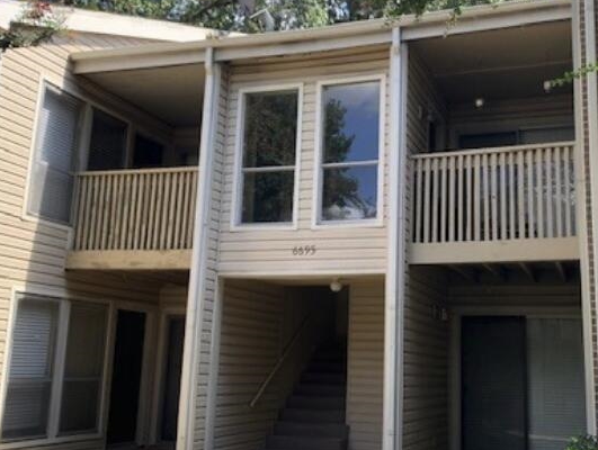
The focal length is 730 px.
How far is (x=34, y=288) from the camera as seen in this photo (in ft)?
32.0

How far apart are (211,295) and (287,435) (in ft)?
8.85

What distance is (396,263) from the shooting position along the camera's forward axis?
8391 millimetres

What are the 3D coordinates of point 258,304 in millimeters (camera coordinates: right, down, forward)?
(-571, 1141, 10561)

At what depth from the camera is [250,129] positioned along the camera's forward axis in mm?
9770

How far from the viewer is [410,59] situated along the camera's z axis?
9.09 m

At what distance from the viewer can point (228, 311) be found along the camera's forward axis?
9.76 m

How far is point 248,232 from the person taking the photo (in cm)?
939

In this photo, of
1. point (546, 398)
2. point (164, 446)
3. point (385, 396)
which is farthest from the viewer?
point (164, 446)

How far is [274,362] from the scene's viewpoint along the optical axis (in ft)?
35.9

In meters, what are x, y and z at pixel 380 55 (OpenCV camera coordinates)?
(1.03, -2.14, 9.09)

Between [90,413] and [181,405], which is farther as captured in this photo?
[90,413]

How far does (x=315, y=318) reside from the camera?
12606mm

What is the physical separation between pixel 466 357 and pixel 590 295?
4.03 meters

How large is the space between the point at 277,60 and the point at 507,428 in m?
6.04

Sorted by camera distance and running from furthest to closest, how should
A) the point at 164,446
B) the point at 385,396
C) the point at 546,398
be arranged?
the point at 164,446 > the point at 546,398 > the point at 385,396

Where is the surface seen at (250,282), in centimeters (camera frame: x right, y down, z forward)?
(-66, 81, 1023)

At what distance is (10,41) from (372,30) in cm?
411

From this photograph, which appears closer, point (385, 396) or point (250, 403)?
point (385, 396)

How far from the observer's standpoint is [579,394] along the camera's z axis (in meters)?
9.84

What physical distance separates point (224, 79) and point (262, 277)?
107 inches

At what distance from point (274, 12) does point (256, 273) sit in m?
11.5
